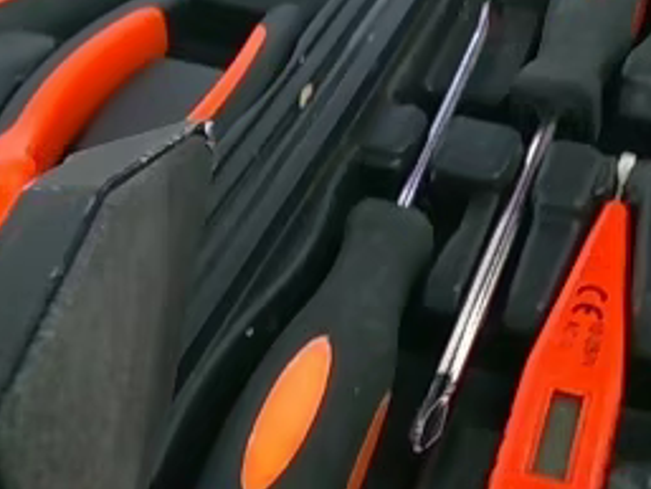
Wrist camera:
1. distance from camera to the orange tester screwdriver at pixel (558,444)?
163 millimetres.
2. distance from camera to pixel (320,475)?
163 millimetres.
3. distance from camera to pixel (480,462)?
174 millimetres.
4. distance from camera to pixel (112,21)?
248 millimetres.
